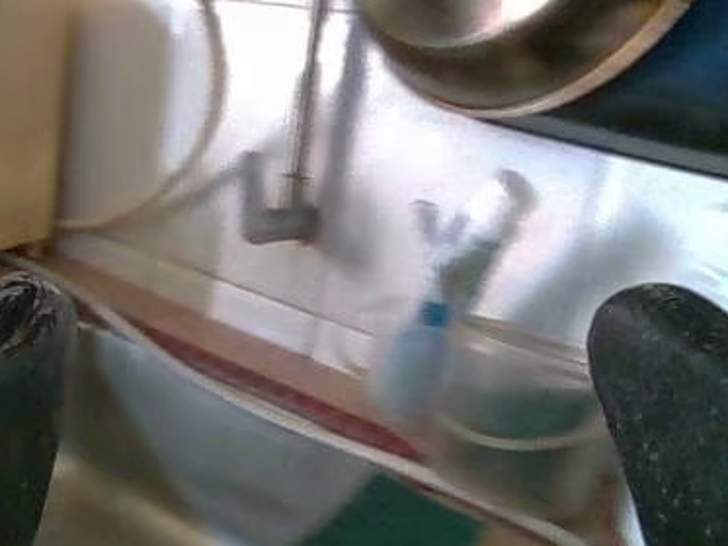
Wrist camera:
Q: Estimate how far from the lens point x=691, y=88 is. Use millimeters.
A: 436 millimeters
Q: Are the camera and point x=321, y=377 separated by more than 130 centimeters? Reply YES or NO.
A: NO
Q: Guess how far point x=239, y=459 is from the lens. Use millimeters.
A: 564 millimeters
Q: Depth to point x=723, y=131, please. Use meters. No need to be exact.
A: 0.44 meters
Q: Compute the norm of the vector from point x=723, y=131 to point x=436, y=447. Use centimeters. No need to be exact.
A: 23 centimeters
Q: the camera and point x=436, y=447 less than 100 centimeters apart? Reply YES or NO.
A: YES
